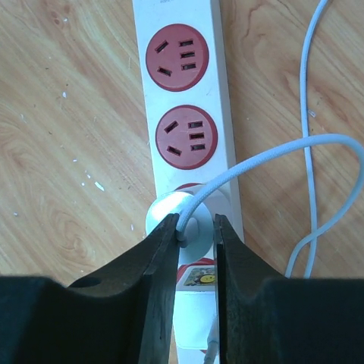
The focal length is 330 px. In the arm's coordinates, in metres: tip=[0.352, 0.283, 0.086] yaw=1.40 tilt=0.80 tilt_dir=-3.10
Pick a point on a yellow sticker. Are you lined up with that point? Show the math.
Yellow sticker: pixel (198, 277)
Where the gripper would land if it went straight down: (196, 222)
Error right in the image ≈ -0.004 m
Error up in the image ≈ -0.034 m
Image right, in the arm's axes = (cos(yaw), sin(yaw)) = (cos(1.40), sin(1.40)) = (0.170, 0.985)
Image up, in the arm's axes = (-sin(yaw), cos(yaw)) = (-0.985, 0.170)
Move = error right × image right + error up × image up = -0.004 × (0.170, 0.985) + (-0.034) × (-0.985, 0.170) = (0.033, -0.010) m
New position = tip + move = (0.352, 0.283) + (0.033, -0.010) = (0.385, 0.273) m
Length of the move = √(0.033² + (-0.010)²) = 0.034 m
Lined up (within 0.02 m)? 0.034 ≥ 0.02, so no
